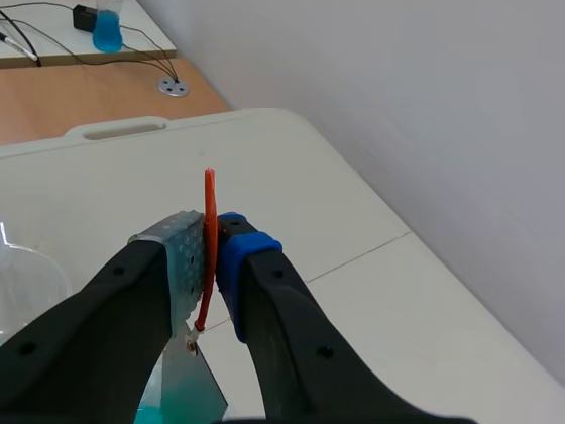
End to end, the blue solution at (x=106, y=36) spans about 0.09 m.
